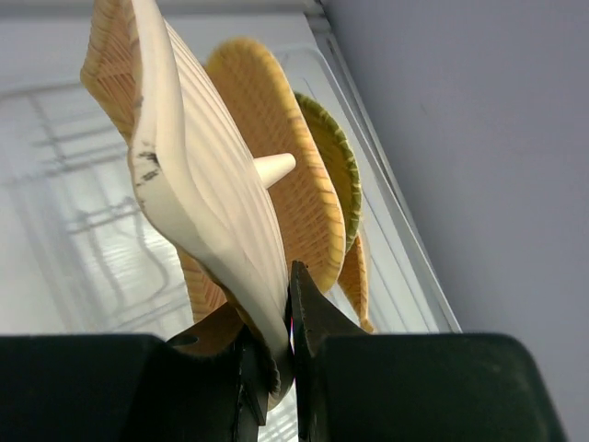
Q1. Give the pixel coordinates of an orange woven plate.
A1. (198, 197)

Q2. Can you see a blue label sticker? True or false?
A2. False.

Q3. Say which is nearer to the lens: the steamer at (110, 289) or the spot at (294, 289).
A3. I don't see any steamer in this image.

